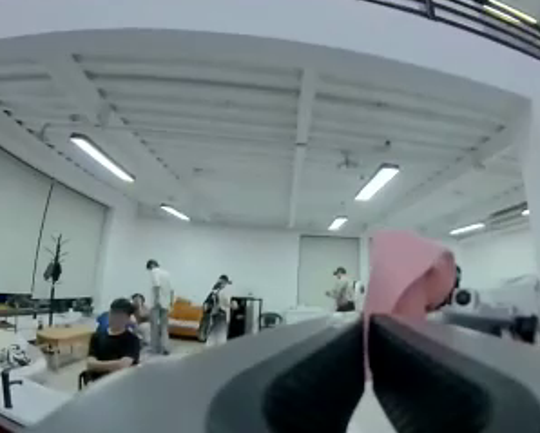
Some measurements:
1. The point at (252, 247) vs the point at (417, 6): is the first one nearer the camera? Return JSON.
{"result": false}
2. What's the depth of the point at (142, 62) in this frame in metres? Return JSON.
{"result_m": 2.03}
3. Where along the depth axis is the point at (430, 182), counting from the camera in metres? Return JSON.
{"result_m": 3.48}
